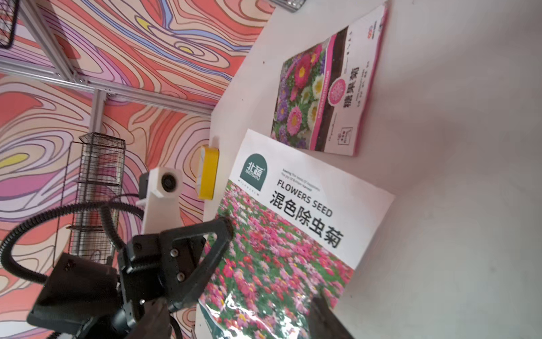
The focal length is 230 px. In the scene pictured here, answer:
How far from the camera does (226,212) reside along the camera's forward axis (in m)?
0.20

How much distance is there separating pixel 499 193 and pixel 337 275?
0.09 m

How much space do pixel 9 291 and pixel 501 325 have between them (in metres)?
0.97

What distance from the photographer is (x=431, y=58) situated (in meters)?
0.17

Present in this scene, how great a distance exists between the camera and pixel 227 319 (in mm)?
183

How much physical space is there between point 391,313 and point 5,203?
930 mm

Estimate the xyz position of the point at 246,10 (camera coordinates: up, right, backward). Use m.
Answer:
(0.294, -0.052, -0.463)

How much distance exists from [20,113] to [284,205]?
2.934 feet

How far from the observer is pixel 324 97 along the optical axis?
26.3 centimetres

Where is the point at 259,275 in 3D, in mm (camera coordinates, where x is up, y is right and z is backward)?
(-77, -10, -172)

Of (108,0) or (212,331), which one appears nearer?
(212,331)

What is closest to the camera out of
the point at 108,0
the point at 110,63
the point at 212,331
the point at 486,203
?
the point at 486,203

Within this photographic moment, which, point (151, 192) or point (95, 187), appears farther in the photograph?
point (95, 187)

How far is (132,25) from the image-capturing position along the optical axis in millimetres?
500

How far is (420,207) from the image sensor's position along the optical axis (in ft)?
0.53

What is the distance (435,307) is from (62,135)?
91.7cm

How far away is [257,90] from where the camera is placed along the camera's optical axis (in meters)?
0.45

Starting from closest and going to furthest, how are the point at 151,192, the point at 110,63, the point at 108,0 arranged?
the point at 151,192 → the point at 108,0 → the point at 110,63

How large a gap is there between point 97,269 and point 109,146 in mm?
580

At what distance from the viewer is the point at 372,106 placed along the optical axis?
8.08 inches

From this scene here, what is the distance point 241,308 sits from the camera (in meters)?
0.18

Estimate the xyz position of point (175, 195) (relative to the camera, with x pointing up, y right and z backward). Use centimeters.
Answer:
(-2.9, -11.5, -25.5)

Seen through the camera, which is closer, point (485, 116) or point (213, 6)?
point (485, 116)
